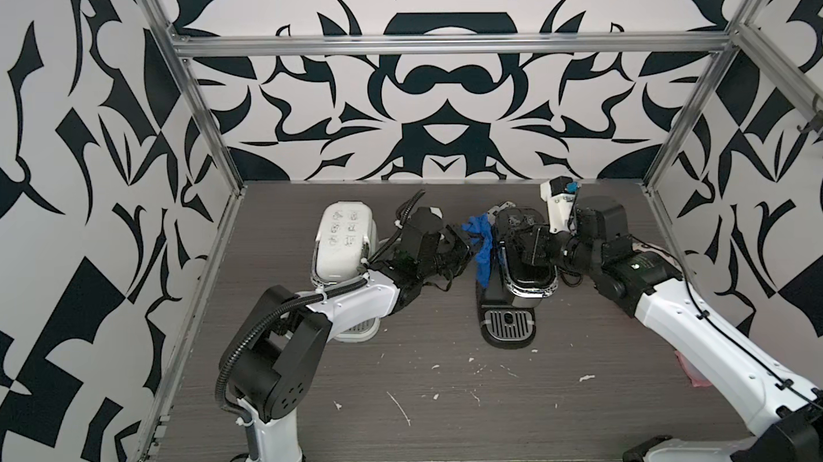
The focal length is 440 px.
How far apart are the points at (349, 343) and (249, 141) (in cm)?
60.0
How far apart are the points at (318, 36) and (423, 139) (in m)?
0.355
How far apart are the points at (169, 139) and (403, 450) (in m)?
0.801
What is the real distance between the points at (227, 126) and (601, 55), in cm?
91.8
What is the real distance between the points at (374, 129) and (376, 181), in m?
0.172
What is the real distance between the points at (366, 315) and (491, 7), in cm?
67.9
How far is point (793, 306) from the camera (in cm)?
80.4
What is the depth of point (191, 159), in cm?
105.1
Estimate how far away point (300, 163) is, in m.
1.202
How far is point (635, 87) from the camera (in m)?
1.046
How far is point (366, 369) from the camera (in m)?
0.902
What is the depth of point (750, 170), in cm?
89.1
